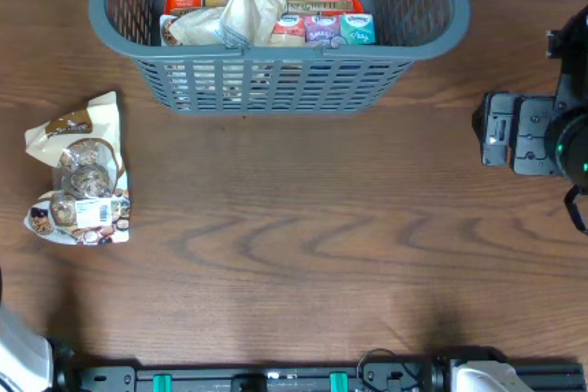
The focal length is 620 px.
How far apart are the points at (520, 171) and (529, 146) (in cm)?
2.2
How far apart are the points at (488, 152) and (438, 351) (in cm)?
28.8
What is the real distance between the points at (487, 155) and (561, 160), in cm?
8.3
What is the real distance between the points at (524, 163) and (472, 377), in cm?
25.7
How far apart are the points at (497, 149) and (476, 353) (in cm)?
28.0
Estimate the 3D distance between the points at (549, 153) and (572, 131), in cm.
4.4
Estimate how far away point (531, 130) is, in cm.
52.3
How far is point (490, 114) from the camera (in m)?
0.546
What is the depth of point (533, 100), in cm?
51.8
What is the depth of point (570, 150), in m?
0.459
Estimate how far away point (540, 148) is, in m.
0.524
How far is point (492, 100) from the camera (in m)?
0.543
